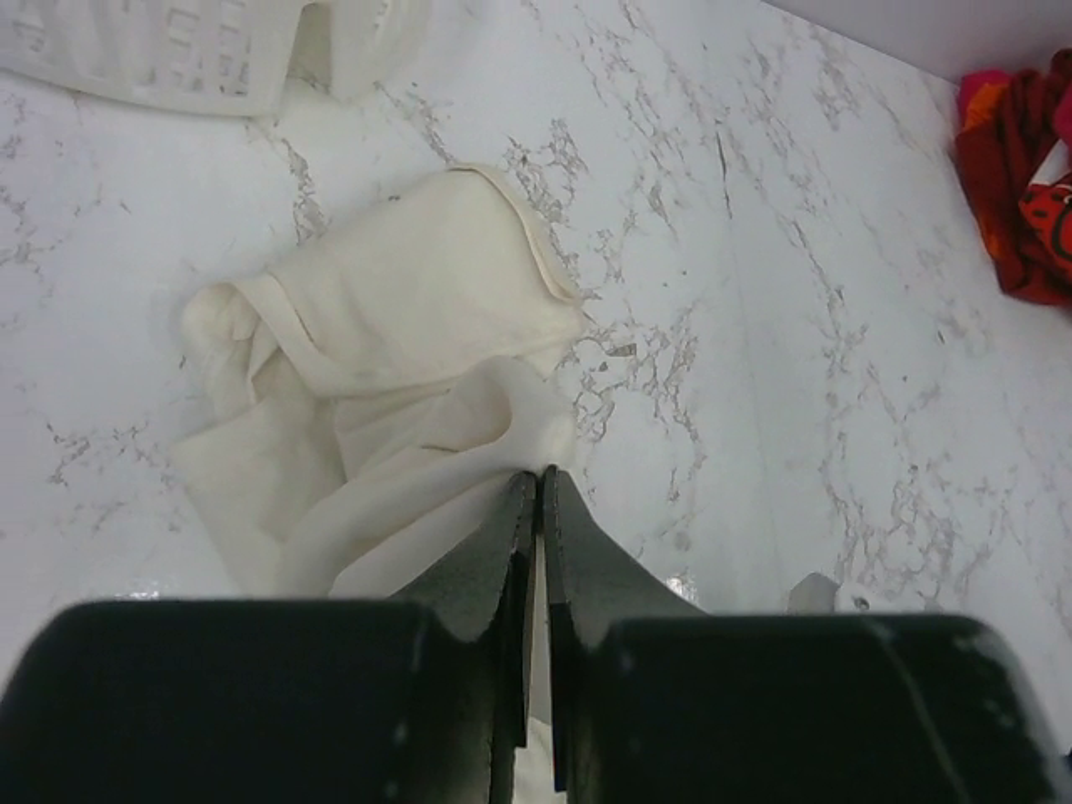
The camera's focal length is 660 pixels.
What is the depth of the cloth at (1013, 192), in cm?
68.7
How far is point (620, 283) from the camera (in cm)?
47.1
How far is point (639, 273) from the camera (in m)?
0.481
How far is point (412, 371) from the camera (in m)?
0.358
